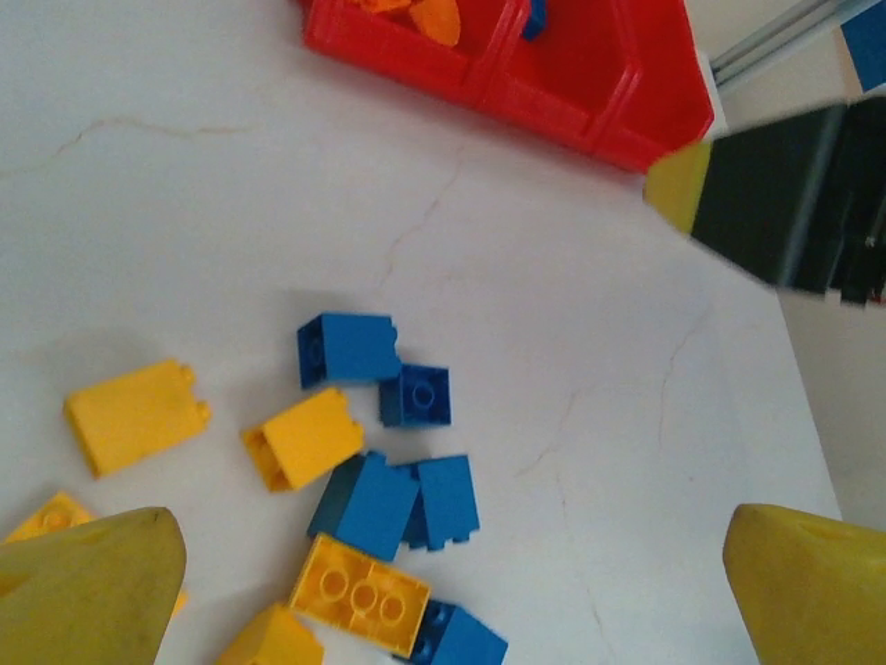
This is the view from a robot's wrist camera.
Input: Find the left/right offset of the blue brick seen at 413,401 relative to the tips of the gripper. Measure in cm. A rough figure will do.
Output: Left 2 centimeters.
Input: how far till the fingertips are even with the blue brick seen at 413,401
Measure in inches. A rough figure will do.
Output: Around 7 inches.
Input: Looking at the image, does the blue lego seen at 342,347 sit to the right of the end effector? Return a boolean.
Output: False
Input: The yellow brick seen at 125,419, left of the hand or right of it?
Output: Left.
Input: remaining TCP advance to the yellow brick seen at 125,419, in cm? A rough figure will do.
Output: Around 9 centimeters.
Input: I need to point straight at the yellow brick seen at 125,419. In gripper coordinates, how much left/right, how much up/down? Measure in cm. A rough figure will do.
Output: Left 12 centimeters and down 4 centimeters.
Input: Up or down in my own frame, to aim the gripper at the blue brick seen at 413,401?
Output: Down.
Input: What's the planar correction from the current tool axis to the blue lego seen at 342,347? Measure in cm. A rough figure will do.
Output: Left 5 centimeters and down 5 centimeters.
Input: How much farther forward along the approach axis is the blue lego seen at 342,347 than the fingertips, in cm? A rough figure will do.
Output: Around 16 centimeters.
